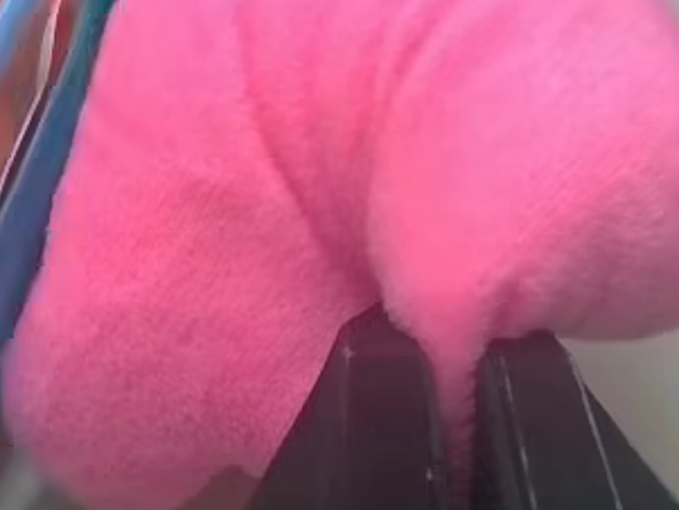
point 567,308 depth ... 79 mm
point 429,287 ↔ point 567,308 distance ... 12 mm
point 585,319 depth estimate ... 80 mm
line length point 190,274 to point 585,319 ... 44 mm
